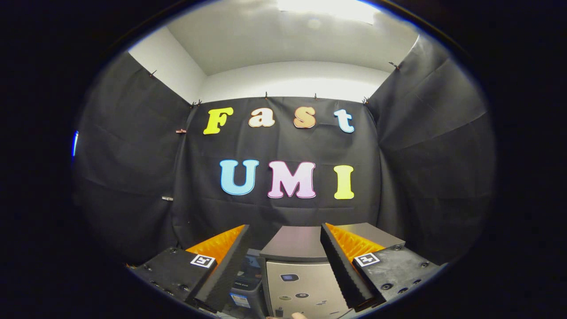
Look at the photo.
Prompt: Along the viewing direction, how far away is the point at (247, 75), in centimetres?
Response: about 177.0 centimetres

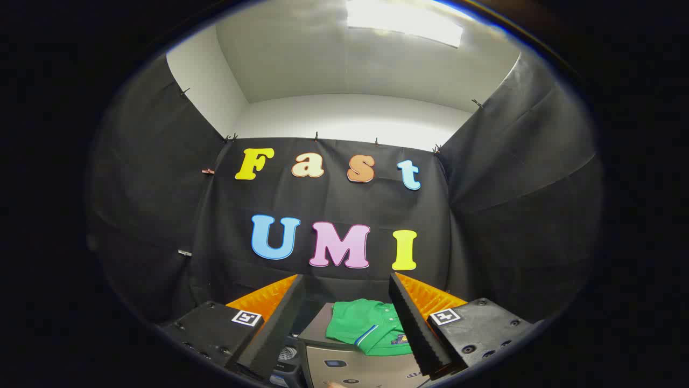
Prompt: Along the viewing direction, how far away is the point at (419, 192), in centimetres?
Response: about 119.4 centimetres

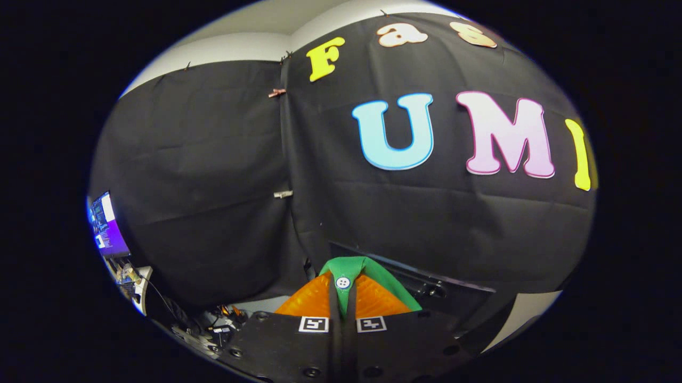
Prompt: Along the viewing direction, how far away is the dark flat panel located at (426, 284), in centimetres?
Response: about 22.9 centimetres

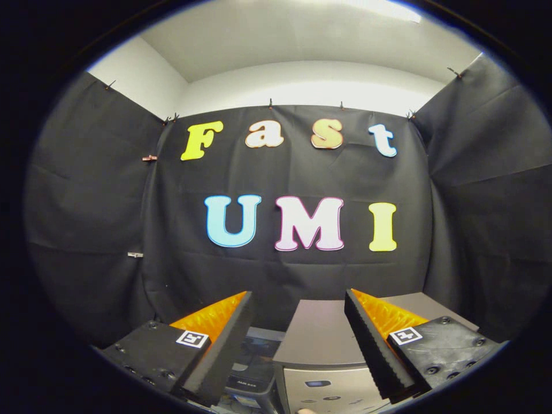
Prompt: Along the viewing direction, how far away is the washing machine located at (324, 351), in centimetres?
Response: about 22.8 centimetres

